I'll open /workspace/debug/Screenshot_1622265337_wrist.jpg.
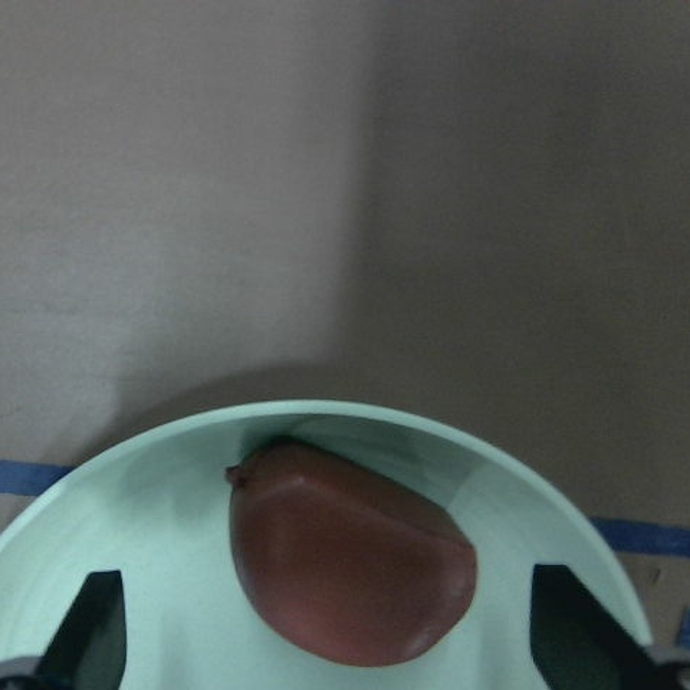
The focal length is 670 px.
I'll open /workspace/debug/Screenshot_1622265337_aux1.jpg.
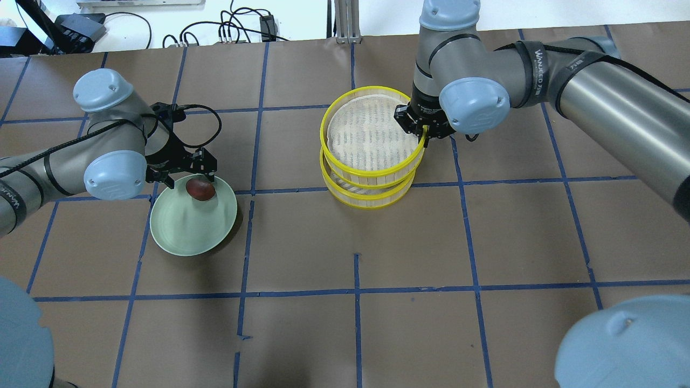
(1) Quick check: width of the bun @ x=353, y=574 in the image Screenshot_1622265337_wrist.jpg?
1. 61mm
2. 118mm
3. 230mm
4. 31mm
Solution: 1. 61mm
